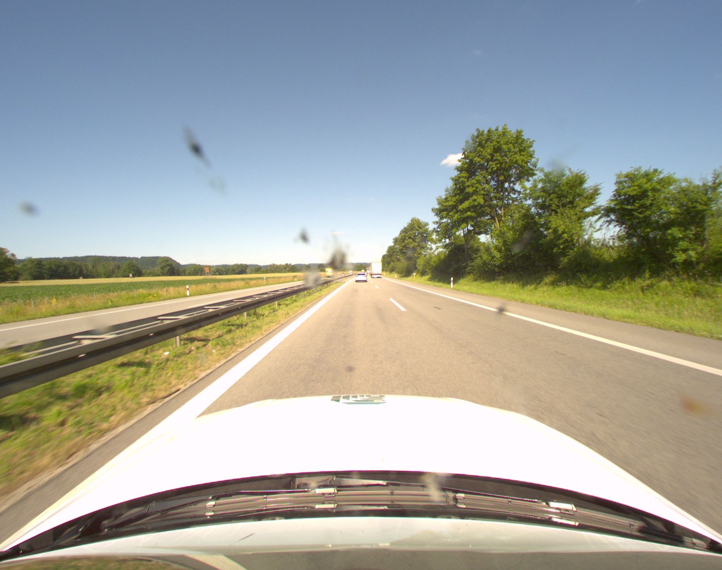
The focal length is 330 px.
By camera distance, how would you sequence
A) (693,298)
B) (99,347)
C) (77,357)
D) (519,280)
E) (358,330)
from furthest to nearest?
(519,280) → (693,298) → (358,330) → (99,347) → (77,357)

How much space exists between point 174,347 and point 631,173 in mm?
18008

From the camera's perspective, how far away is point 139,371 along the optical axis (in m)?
4.83

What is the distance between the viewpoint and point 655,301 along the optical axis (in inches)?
506

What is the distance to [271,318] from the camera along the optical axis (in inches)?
413

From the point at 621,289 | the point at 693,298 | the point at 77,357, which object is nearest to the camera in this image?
the point at 77,357

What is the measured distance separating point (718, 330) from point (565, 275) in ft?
42.8

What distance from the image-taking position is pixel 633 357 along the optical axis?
5.85 metres

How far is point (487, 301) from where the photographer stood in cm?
1660

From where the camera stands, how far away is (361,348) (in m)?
6.61

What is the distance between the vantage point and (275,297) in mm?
13215

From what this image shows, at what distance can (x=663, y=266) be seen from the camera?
14077 mm

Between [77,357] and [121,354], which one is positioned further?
[121,354]

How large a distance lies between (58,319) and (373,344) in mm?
15326

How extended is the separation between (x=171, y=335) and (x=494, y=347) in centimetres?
604

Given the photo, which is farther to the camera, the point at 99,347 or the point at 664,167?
the point at 664,167

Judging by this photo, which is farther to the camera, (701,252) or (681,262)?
(681,262)

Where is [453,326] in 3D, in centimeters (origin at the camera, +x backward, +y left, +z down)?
(-913, -250, 111)

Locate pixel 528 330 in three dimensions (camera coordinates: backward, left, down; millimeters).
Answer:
(-8661, -4291, 1139)

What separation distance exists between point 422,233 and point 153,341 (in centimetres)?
7258

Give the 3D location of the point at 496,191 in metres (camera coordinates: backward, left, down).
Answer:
(-32.84, -13.51, -9.17)

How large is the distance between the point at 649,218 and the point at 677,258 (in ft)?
9.53

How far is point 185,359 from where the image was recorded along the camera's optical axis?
18.6 ft
